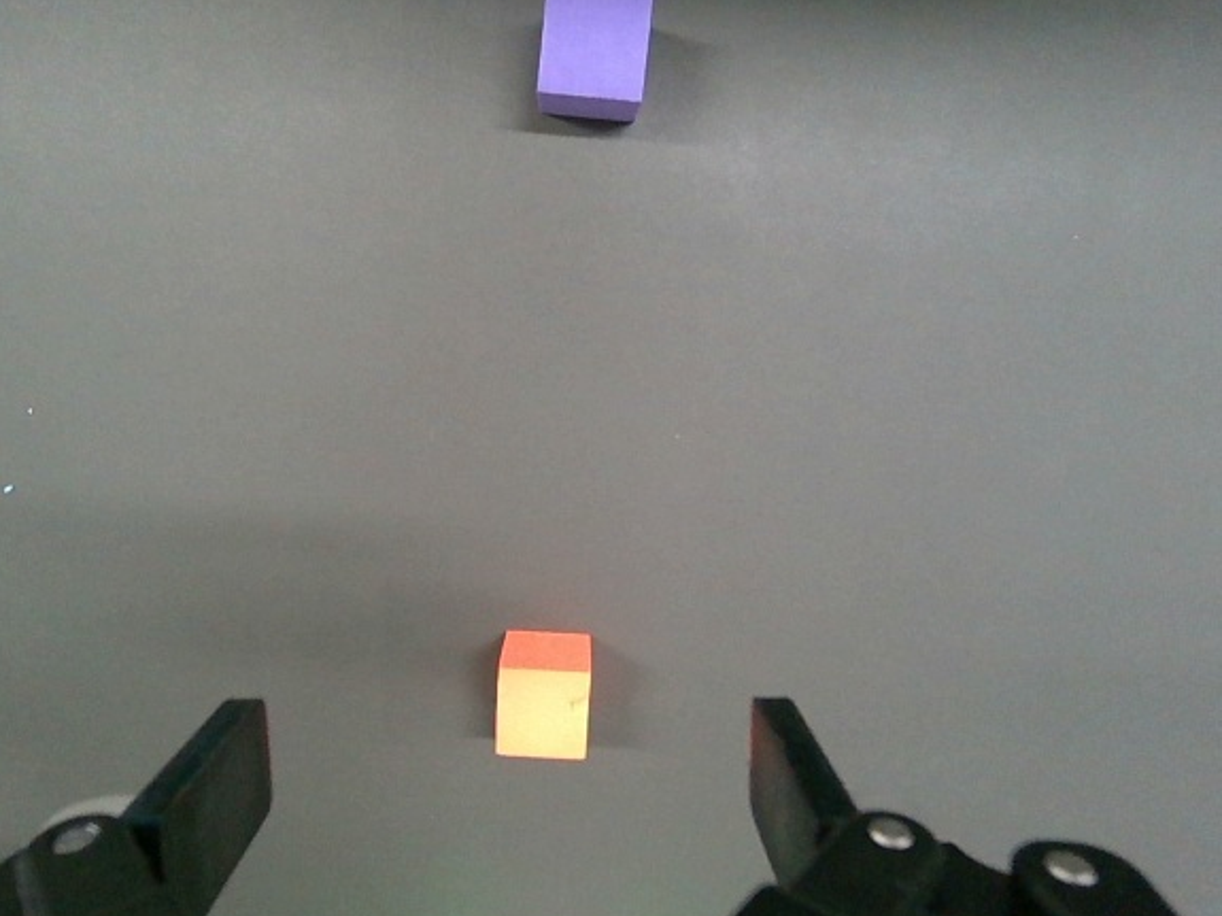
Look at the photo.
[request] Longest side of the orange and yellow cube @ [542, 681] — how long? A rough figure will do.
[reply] 8 cm.
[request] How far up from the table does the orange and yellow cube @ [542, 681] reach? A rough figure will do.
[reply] 6 cm.
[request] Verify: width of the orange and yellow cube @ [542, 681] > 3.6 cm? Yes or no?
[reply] Yes.
